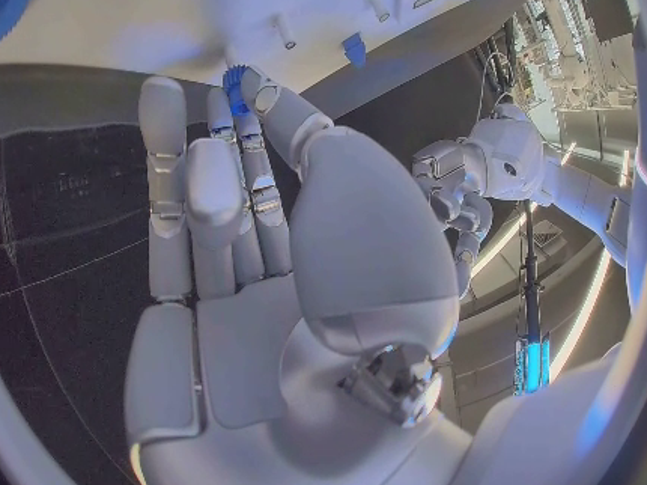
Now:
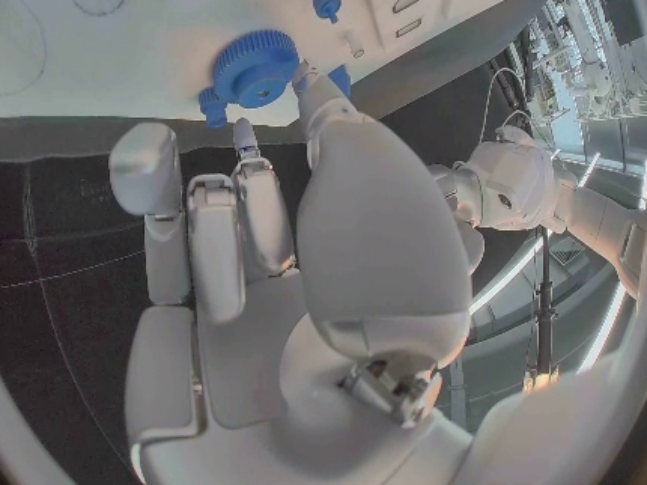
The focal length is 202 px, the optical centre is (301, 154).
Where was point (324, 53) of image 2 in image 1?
[349, 14]
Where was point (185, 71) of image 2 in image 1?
[209, 12]
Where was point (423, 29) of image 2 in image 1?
[436, 3]
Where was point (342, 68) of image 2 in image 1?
[357, 36]
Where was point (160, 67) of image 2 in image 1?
[182, 1]
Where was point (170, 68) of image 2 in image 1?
[193, 5]
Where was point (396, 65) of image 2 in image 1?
[401, 40]
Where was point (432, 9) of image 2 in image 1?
out of view
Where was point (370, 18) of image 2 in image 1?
out of view
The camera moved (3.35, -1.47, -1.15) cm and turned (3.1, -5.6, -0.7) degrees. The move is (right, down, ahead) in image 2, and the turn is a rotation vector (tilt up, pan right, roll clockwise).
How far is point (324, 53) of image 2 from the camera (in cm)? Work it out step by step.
In image 1: (349, 14)
Lens distortion: too large to triangulate
Depth ≈ 16.1 cm
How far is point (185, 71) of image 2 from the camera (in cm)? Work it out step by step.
In image 1: (209, 12)
Lens distortion: too large to triangulate
Depth ≈ 11.2 cm
